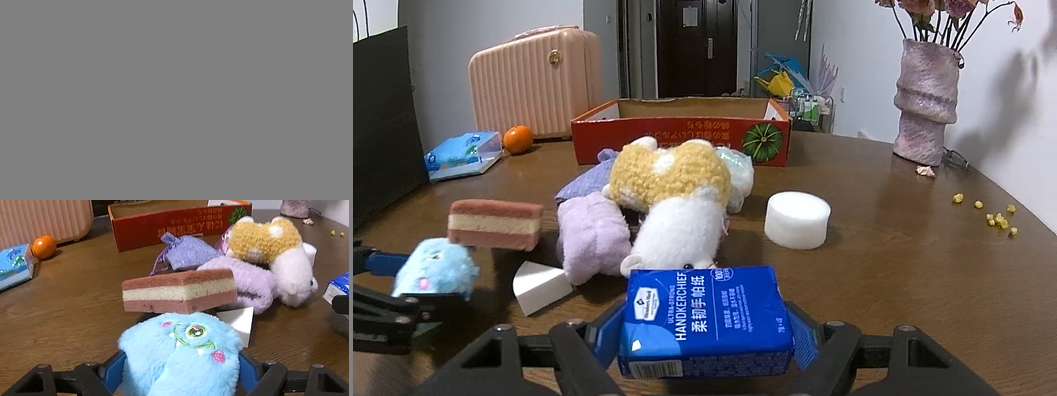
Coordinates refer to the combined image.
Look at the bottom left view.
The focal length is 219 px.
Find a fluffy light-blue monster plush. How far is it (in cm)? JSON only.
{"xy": [177, 352], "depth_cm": 12.8}
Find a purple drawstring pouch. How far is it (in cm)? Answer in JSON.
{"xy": [189, 253], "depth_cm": 29.7}
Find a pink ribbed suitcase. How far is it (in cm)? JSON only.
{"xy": [40, 200], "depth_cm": 42.0}
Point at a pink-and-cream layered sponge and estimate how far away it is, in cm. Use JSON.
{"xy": [180, 291], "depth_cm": 17.3}
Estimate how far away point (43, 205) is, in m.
0.430
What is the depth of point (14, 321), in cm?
25.2
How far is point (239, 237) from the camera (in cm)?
25.8
